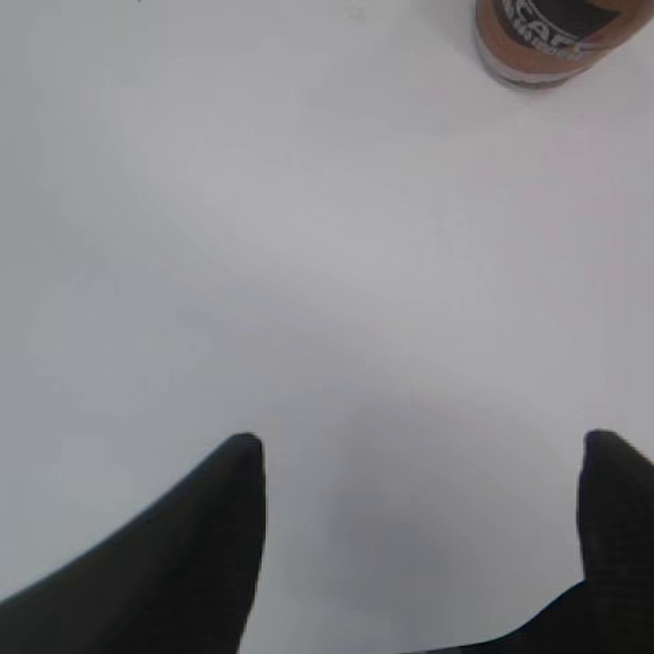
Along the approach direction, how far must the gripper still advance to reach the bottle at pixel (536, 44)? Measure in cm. 16.3 centimetres.
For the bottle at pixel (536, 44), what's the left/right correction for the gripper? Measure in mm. Right by 42 millimetres.
